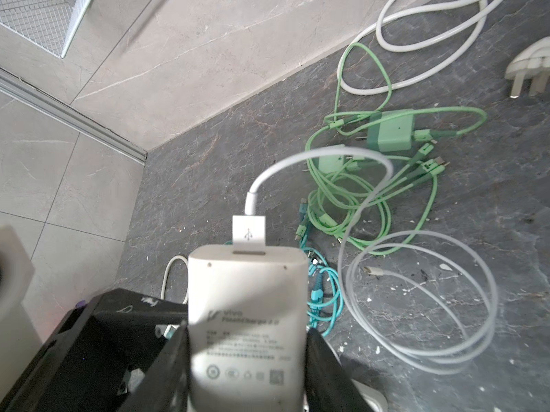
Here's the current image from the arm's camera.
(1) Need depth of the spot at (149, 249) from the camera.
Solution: 54 centimeters
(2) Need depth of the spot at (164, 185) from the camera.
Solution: 60 centimeters
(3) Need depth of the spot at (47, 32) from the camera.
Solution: 32 centimeters
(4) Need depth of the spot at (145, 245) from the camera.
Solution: 56 centimeters
